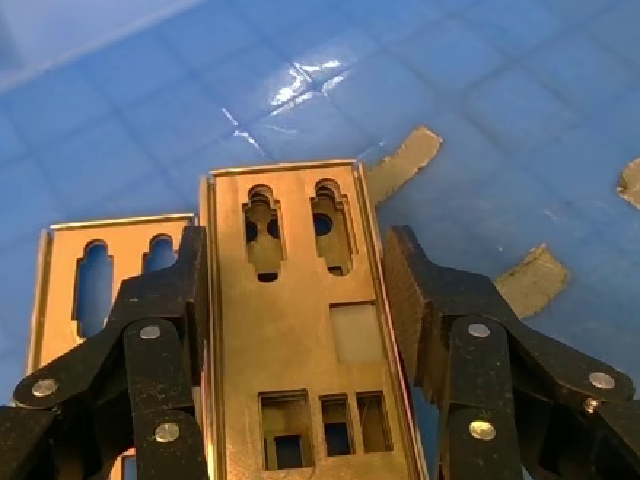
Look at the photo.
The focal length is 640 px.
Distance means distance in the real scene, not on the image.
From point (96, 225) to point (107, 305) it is 3 cm.
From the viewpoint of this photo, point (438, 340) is 13 cm away.
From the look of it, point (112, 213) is 21 cm from the camera.
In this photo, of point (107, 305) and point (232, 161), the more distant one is point (232, 161).
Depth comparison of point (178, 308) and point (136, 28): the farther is point (136, 28).
